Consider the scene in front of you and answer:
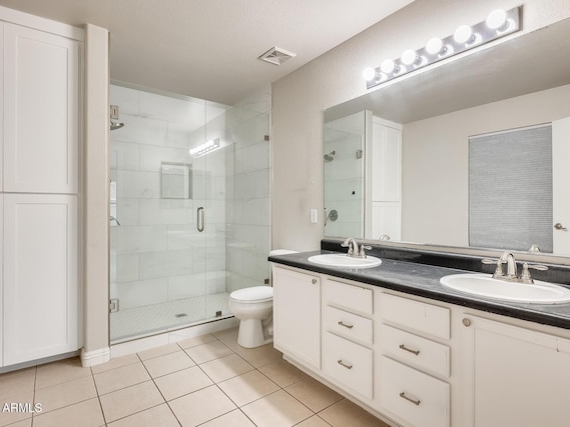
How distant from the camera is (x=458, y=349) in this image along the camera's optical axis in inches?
47.2

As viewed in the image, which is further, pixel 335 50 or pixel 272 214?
pixel 272 214

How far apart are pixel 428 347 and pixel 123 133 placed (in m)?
3.16

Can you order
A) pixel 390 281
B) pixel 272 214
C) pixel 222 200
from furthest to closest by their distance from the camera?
pixel 222 200
pixel 272 214
pixel 390 281

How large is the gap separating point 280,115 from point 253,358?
217 cm

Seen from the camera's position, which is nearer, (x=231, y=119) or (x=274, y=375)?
(x=274, y=375)

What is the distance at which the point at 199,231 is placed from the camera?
3604 millimetres

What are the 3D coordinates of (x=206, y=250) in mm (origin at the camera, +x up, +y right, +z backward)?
(-438, -921, -3662)

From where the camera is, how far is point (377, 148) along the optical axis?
83.1 inches

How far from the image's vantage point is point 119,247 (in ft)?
10.4

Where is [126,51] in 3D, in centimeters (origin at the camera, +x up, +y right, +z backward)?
(130, -126, -249)

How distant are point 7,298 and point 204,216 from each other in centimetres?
188

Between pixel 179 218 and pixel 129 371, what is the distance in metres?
1.69

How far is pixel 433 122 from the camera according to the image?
6.03 feet

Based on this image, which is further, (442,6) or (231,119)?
(231,119)

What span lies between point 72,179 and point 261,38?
5.62ft

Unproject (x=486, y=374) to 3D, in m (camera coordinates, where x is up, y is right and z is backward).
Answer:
(-0.59, 0.74, -1.12)

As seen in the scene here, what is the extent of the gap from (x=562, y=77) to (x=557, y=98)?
0.30 ft

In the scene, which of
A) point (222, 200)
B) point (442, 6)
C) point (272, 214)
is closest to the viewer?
point (442, 6)

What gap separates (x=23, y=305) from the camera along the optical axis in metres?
2.09

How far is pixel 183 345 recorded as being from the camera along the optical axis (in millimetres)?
2615

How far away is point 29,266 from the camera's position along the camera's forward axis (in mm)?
2102

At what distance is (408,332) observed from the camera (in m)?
1.37
